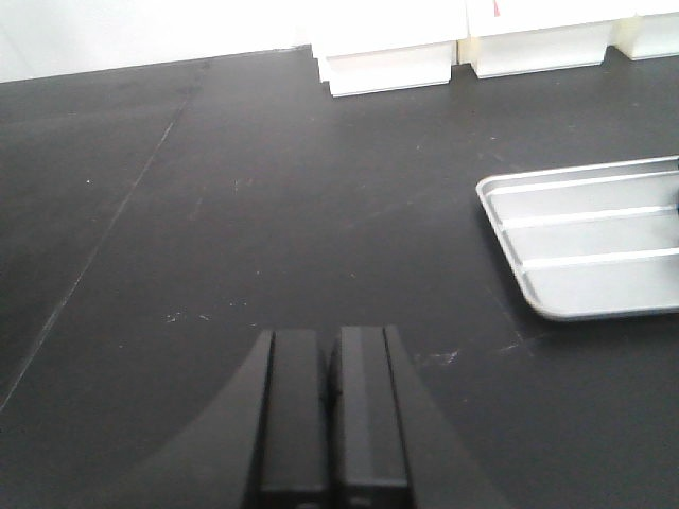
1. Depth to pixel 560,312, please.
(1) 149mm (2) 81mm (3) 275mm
(3)
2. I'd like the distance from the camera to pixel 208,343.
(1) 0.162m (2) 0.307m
(2)
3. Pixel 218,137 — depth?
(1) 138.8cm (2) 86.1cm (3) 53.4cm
(3)
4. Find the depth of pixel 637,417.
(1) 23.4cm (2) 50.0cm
(1)
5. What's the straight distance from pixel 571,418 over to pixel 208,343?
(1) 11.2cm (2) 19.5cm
(2)
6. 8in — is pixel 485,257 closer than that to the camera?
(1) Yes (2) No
(2)
